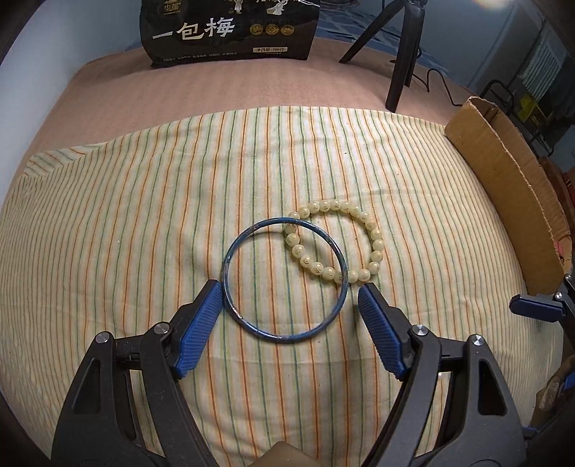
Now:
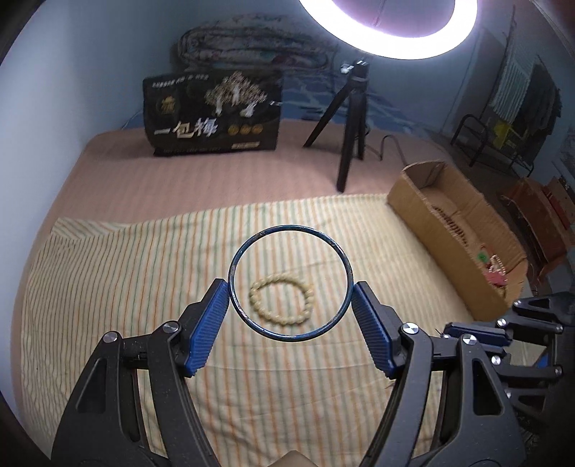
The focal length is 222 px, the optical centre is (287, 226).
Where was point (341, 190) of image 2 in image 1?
[393, 110]
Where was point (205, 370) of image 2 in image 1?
[209, 364]
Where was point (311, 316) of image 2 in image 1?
[380, 270]
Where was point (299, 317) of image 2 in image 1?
[364, 271]
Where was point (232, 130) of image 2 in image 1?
[255, 29]
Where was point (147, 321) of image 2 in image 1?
[115, 281]
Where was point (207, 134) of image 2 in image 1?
[222, 34]
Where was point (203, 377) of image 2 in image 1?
[206, 375]
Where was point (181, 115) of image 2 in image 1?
[188, 15]
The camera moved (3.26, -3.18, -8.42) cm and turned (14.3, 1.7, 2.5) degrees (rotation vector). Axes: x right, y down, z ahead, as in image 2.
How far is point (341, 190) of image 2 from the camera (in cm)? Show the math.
In image 1: (393, 110)
Lens distortion: too large to triangulate
Depth ≈ 34.0 cm
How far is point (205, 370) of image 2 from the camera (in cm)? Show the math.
In image 1: (209, 364)
Lens distortion: too large to triangulate
Depth ≈ 15.8 cm
